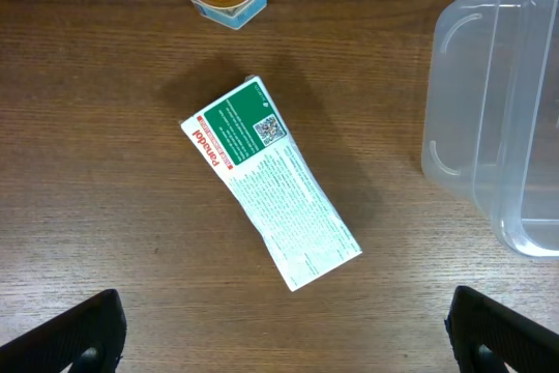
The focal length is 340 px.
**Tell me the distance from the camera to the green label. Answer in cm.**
About 18.5 centimetres

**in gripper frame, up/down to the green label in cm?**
Up 2.4 centimetres

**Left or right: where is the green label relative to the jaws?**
Left

